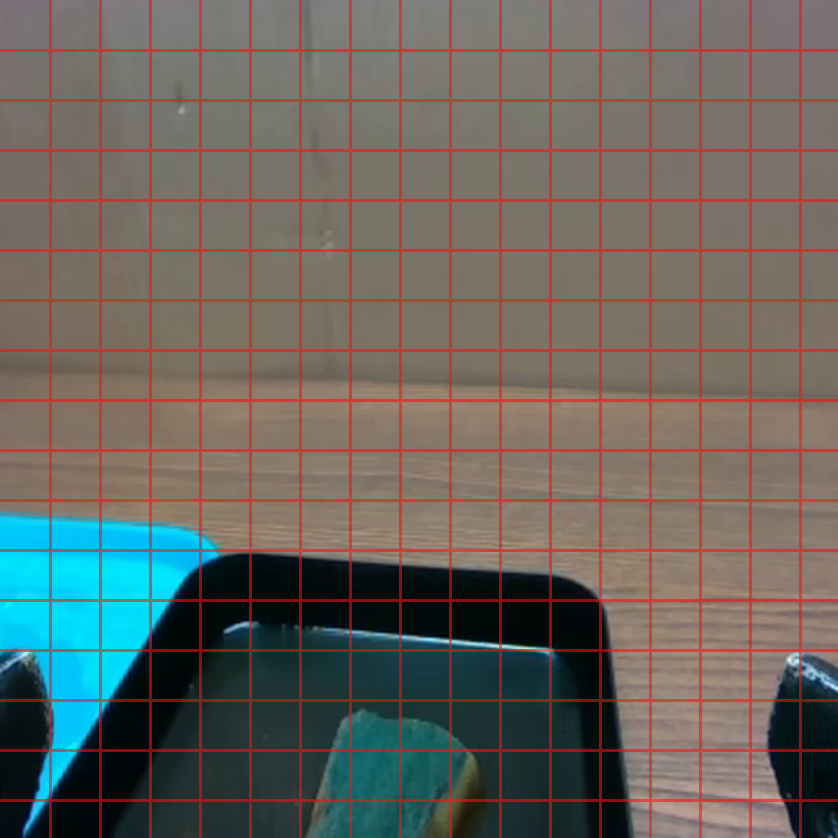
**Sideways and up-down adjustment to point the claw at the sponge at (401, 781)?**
left by 0.2 centimeters and down by 15.3 centimeters

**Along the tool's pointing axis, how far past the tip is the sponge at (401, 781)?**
11.4 centimeters

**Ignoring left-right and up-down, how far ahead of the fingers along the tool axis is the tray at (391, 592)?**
21.5 centimeters

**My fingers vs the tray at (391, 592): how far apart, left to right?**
left by 0.8 centimeters

